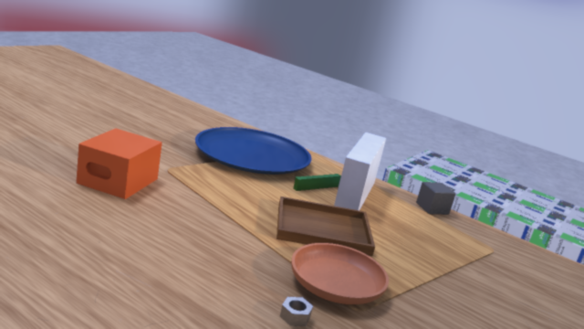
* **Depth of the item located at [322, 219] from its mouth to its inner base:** 1 cm
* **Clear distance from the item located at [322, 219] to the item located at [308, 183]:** 6 cm
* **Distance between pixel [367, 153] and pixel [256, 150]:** 21 cm
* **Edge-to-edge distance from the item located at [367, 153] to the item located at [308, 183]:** 1 cm
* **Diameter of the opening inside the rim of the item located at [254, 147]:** 17 cm
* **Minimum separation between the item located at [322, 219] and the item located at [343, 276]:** 2 cm
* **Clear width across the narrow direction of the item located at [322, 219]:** 9 cm
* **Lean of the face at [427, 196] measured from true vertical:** 0°
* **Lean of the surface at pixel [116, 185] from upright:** 0°
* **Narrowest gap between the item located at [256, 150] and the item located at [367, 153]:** 7 cm
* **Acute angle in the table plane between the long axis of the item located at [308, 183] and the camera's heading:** 51°
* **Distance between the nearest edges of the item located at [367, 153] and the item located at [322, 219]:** 1 cm
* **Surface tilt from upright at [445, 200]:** 0°
